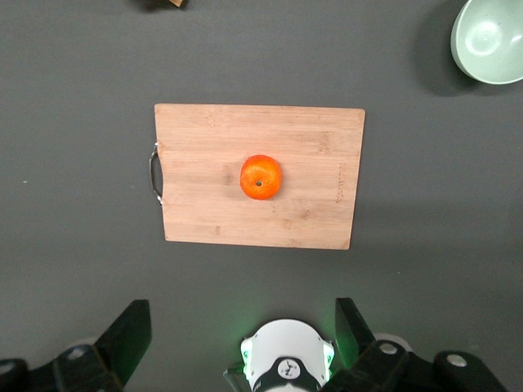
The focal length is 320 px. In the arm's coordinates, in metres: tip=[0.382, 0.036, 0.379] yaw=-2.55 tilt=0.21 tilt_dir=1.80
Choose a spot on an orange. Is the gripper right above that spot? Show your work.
Orange: pixel (260, 175)
Spot straight below the gripper: (272, 180)
Offset right in the picture ≈ -0.018 m
Offset up in the picture ≈ 0.009 m
Picture right, in the arm's axes = (cos(yaw), sin(yaw)) = (cos(-2.55), sin(-2.55)) = (-0.830, -0.558)
Picture up, in the arm's axes = (-sin(yaw), cos(yaw)) = (0.558, -0.830)
Move = offset right * picture right + offset up * picture up = -0.018 * (-0.830, -0.558) + 0.009 * (0.558, -0.830) = (0.020, 0.003) m
New position = tip + move = (0.382, 0.036) + (0.020, 0.003) = (0.402, 0.039) m
Length of the move = sqrt(0.020^2 + 0.003^2) = 0.02022 m
Lined up (within 0.02 m)? 0.02022 >= 0.02, so no
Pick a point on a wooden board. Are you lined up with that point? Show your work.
Wooden board: pixel (206, 140)
Spot straight below the gripper: (272, 180)
Offset right in the picture ≈ -0.109 m
Offset up in the picture ≈ 0.054 m
Picture right, in the arm's axes = (cos(yaw), sin(yaw)) = (cos(-2.55), sin(-2.55)) = (-0.830, -0.558)
Picture up, in the arm's axes = (-sin(yaw), cos(yaw)) = (0.558, -0.830)
Move = offset right * picture right + offset up * picture up = -0.109 * (-0.830, -0.558) + 0.054 * (0.558, -0.830) = (0.121, 0.016) m
New position = tip + move = (0.382, 0.036) + (0.121, 0.016) = (0.503, 0.052) m
Length of the move = sqrt(0.121^2 + 0.016^2) = 0.122 m
Lined up (within 0.02 m)? 0.122 >= 0.02, so no
